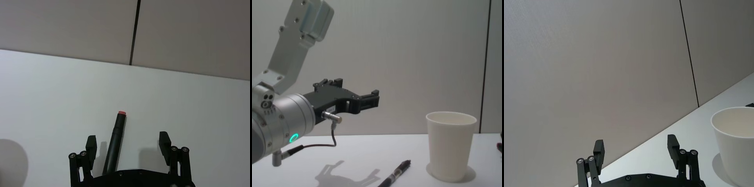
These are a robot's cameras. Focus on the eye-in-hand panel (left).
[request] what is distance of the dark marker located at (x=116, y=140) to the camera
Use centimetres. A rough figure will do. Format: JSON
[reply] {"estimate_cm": 22}
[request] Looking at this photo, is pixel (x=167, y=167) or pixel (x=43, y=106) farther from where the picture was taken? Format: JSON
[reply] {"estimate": "pixel (x=43, y=106)"}
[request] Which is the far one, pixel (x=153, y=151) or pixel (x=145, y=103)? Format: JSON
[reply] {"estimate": "pixel (x=145, y=103)"}
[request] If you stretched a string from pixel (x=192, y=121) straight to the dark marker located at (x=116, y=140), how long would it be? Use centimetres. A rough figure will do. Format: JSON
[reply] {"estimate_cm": 13}
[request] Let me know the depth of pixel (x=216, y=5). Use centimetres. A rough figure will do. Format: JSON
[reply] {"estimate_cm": 19}
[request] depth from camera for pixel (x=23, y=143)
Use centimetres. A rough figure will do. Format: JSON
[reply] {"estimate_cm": 22}
